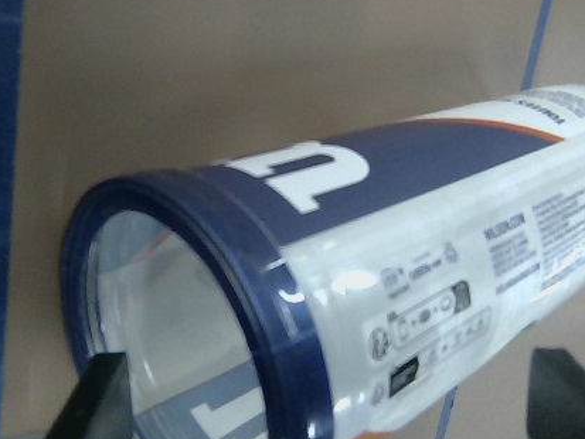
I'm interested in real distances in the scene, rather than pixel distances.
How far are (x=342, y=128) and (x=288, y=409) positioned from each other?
0.123 meters

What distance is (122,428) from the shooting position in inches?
5.38

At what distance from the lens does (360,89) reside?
220mm

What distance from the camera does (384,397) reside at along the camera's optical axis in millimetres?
130

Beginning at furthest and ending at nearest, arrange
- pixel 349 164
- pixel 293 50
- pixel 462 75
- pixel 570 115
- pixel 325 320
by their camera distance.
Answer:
pixel 462 75 → pixel 570 115 → pixel 293 50 → pixel 349 164 → pixel 325 320

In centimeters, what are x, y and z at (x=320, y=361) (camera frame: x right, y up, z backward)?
(0.5, -2.5, -11.8)

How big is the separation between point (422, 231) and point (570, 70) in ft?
0.780

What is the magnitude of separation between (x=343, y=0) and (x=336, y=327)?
0.386ft

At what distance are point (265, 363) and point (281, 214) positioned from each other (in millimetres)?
29

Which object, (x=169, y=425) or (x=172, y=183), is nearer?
(x=172, y=183)

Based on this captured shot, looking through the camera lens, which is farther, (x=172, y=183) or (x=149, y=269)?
(x=149, y=269)

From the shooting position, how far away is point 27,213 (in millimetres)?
147

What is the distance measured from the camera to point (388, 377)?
13.0cm

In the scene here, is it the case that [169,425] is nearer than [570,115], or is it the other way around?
[169,425]

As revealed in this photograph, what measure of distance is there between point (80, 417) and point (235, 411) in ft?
0.213

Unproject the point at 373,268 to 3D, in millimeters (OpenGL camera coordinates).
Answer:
(16, -10, -131)

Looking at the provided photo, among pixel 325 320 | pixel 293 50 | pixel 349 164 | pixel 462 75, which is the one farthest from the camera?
pixel 462 75

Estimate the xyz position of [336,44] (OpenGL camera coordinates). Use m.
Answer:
(0.014, 0.054, -0.204)

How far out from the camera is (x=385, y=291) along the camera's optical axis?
0.131 m

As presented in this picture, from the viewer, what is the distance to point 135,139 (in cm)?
16.1

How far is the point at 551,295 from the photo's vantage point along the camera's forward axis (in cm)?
18.2

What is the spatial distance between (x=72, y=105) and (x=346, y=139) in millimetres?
66

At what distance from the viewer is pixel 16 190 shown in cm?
14.3
